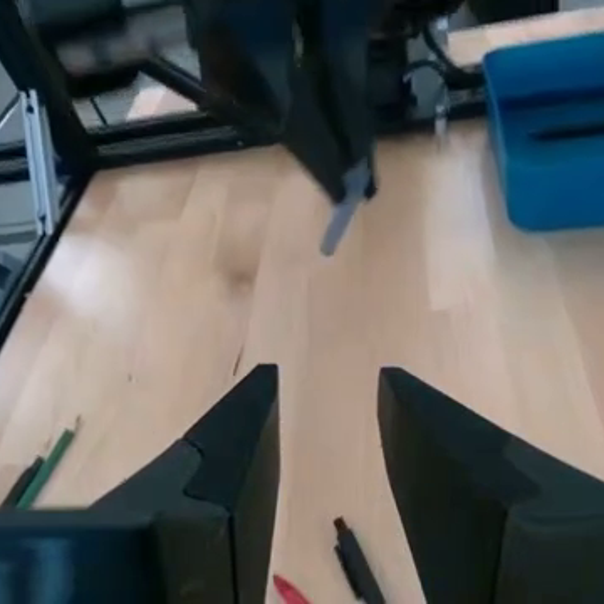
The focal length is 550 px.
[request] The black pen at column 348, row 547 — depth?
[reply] 30.5 cm
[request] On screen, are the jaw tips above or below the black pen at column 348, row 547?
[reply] above
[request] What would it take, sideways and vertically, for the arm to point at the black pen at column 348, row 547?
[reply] 2.4 cm right / 18.3 cm down
